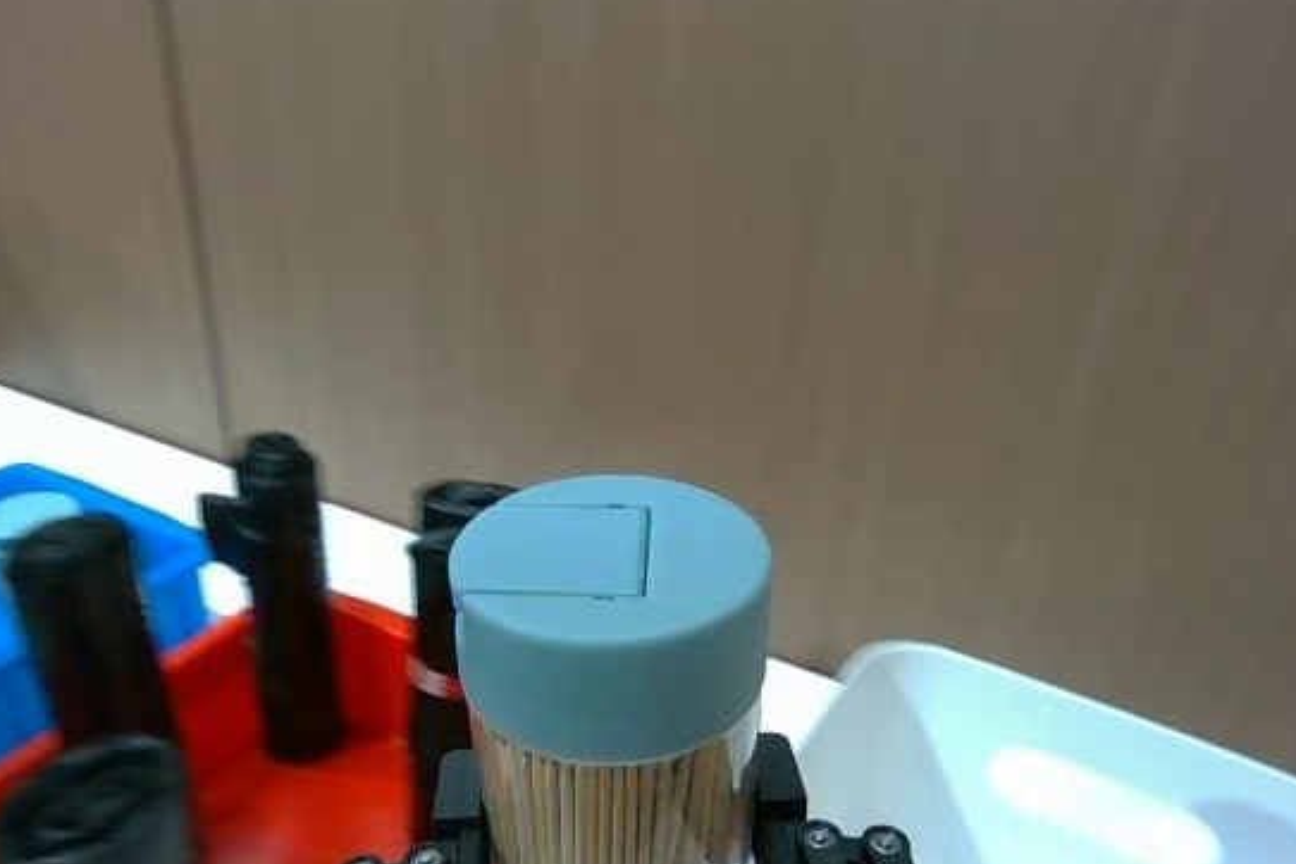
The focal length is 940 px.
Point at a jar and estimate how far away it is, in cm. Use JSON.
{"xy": [612, 590], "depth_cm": 12.2}
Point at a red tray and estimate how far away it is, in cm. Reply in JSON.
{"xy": [282, 822], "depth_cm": 41.8}
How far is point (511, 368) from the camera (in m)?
0.558
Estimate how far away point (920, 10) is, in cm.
38.3
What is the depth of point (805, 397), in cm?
47.6
